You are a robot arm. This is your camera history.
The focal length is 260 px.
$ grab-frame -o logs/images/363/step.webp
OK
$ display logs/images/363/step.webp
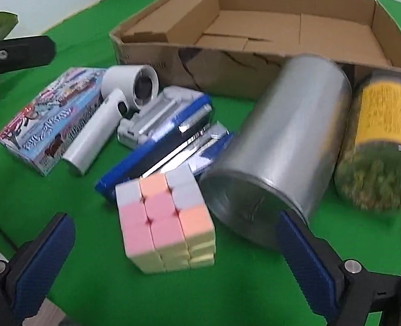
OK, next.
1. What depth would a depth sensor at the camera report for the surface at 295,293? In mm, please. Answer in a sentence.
The depth at the surface at 295,293 is 183 mm.
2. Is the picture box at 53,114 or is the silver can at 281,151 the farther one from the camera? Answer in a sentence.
Of the picture box at 53,114 and the silver can at 281,151, the more distant from the viewpoint is the picture box.
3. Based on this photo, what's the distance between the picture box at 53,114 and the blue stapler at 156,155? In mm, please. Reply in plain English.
Straight-line distance, the picture box at 53,114 to the blue stapler at 156,155: 188 mm.
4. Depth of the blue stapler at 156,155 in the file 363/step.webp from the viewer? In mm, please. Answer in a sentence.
The blue stapler at 156,155 in the file 363/step.webp sits 254 mm from the camera.
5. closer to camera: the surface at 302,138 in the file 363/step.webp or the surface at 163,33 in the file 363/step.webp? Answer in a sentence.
The nearer to the camera, of the surface at 302,138 in the file 363/step.webp and the surface at 163,33 in the file 363/step.webp, is the surface at 302,138 in the file 363/step.webp.
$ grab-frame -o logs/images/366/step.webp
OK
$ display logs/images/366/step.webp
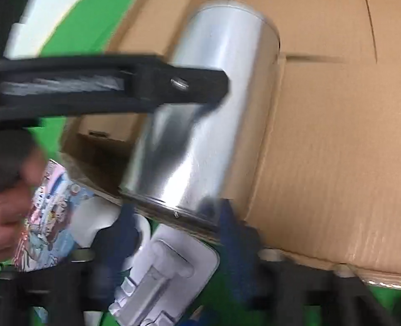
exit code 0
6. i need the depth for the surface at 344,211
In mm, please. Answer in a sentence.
The surface at 344,211 lies at roughly 185 mm from the camera.
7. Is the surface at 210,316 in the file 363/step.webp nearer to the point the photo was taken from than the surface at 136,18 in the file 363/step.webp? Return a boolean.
true
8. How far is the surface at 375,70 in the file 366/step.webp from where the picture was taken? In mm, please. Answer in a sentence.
Seen from the camera, the surface at 375,70 in the file 366/step.webp lies at a depth of 210 mm.
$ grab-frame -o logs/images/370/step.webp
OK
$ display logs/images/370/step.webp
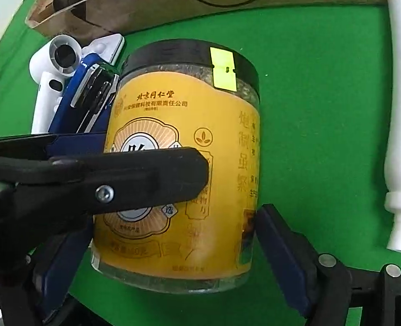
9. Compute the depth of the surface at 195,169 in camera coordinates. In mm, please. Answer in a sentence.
The camera sees the surface at 195,169 at a depth of 87 mm.
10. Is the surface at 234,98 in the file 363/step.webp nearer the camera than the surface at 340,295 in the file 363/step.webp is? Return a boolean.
false
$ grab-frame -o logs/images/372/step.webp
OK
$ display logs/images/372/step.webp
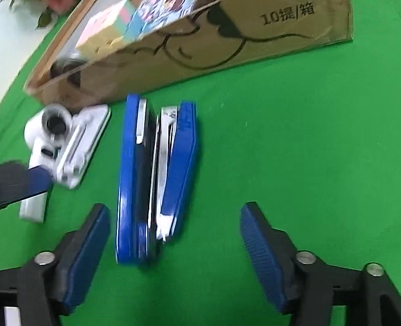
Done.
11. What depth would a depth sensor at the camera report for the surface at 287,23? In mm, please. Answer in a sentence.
The surface at 287,23 lies at roughly 189 mm from the camera.
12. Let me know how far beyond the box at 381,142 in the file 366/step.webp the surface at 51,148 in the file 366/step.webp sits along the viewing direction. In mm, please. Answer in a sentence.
Behind the box at 381,142 in the file 366/step.webp, at a greater camera distance, sits the surface at 51,148 in the file 366/step.webp, by 254 mm.
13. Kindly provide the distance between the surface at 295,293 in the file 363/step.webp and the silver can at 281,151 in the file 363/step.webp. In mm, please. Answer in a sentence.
The real-world distance between the surface at 295,293 in the file 363/step.webp and the silver can at 281,151 in the file 363/step.webp is approximately 119 mm.
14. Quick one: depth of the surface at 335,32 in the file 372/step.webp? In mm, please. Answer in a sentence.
The surface at 335,32 in the file 372/step.webp has a depth from the camera of 187 mm.
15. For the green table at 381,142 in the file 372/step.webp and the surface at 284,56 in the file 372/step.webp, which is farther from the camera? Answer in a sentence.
Given the green table at 381,142 in the file 372/step.webp and the surface at 284,56 in the file 372/step.webp, the farther one from the lens is the surface at 284,56 in the file 372/step.webp.
